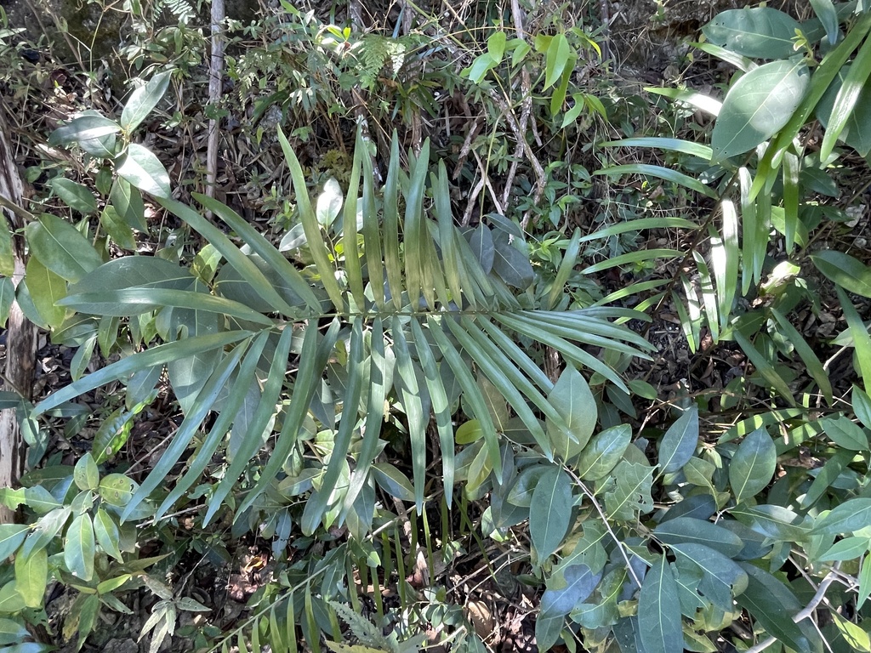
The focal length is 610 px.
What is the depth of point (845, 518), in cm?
54.9
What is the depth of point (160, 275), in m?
0.54
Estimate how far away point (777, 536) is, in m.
0.59
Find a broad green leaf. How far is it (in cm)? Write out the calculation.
Location: (759, 107)
Opposite edges: (714, 155), (802, 62)
Span in the image = √((802 − 714)² + (155 − 62)²) = 128 px
Actual span ≈ 11.1 cm
Depth = focal length × actual span ÷ span in the image = 610 × 11.1 ÷ 128 = 52.9 cm
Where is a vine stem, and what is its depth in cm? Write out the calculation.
Location: (606, 525)
Opposite edges: (564, 466), (640, 587)
Span in the image = √((640 − 564)² + (587 − 466)²) = 143 px
Actual span ≈ 14.1 cm
Depth = focal length × actual span ÷ span in the image = 610 × 14.1 ÷ 143 = 60.1 cm
